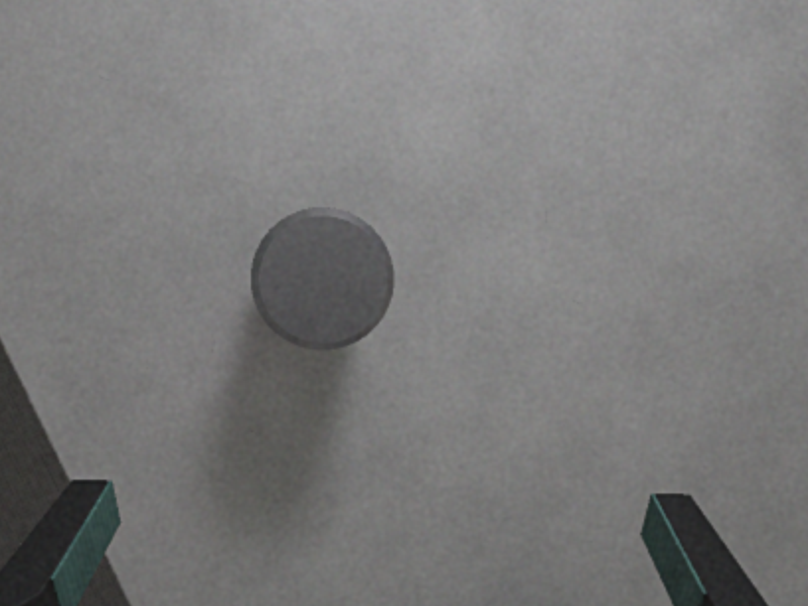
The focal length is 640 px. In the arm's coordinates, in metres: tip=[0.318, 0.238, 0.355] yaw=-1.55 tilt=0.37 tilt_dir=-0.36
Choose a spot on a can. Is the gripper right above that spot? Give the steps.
Can: at (323, 279)
Spot straight below the gripper: (323, 326)
Error right in the image ≈ -0.006 m
Error up in the image ≈ 0.038 m
Image right, in the arm's axes = (cos(yaw), sin(yaw)) = (cos(-1.55), sin(-1.55)) = (0.021, -1.000)
Image up, in the arm's axes = (-sin(yaw), cos(yaw)) = (1.000, 0.021)
Move = error right × image right + error up × image up = -0.006 × (0.021, -1.000) + 0.038 × (1.000, 0.021) = (0.038, 0.007) m
New position = tip + move = (0.318, 0.238) + (0.038, 0.007) = (0.356, 0.245) m
Length of the move = √(0.038² + 0.007²) = 0.039 m
Lined up (within 0.02 m)? 0.039 ≥ 0.02, so no
